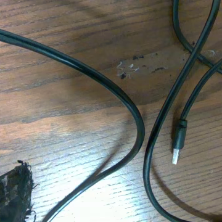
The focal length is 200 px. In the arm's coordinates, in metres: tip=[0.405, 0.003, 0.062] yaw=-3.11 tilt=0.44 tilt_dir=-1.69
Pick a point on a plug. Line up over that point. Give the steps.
Plug: pixel (177, 143)
Going straight down, the gripper lands at: (121, 153)
Offset right in the image ≈ 0.043 m
Offset up in the image ≈ 0.009 m
Image right, in the arm's axes = (cos(yaw), sin(yaw)) = (cos(-3.11), sin(-3.11)) = (-1.000, -0.032)
Image up, in the arm's axes = (-sin(yaw), cos(yaw)) = (0.032, -1.000)
Move = offset right * image right + offset up * image up = 0.043 * (-1.000, -0.032) + 0.009 * (0.032, -1.000) = (-0.043, -0.010) m
New position = tip + move = (0.405, 0.003) + (-0.043, -0.010) = (0.362, -0.007) m
Distance to move = sqrt((-0.043)^2 + (-0.010)^2) = 0.044 m
Lined up already (within 0.02 m)? 0.044 >= 0.02, so no
